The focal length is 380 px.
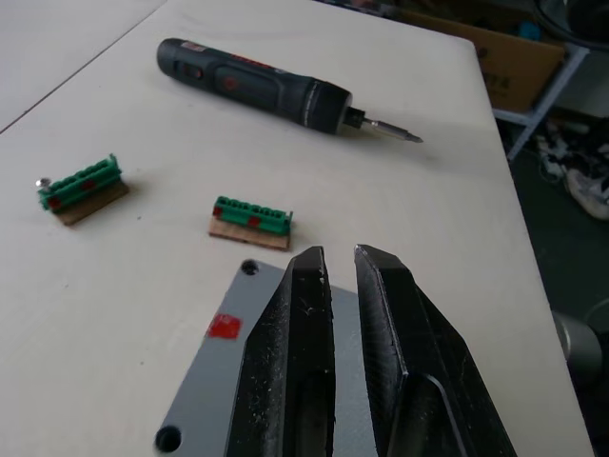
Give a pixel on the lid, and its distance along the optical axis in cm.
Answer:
[214, 382], 13.1 cm

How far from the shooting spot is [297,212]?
0.843 ft

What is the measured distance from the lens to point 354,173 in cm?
29.3

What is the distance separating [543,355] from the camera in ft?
0.707

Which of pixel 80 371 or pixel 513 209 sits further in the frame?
pixel 513 209

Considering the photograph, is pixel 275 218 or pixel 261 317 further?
pixel 275 218

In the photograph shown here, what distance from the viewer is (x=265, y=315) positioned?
7.4cm

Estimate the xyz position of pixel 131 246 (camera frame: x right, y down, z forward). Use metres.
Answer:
(-0.102, 0.011, 0.220)

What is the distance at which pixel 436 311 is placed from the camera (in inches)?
2.87

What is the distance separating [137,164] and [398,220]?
189 millimetres

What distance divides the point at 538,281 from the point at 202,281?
221 millimetres

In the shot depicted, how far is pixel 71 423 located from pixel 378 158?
26.2 centimetres

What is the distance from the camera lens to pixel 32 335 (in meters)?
0.177

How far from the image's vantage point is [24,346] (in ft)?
0.570

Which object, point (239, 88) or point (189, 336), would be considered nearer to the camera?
point (189, 336)

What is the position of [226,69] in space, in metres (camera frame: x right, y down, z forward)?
(-0.063, -0.128, 0.303)

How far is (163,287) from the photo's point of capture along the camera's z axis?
0.206 m

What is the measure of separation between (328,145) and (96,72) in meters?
0.213
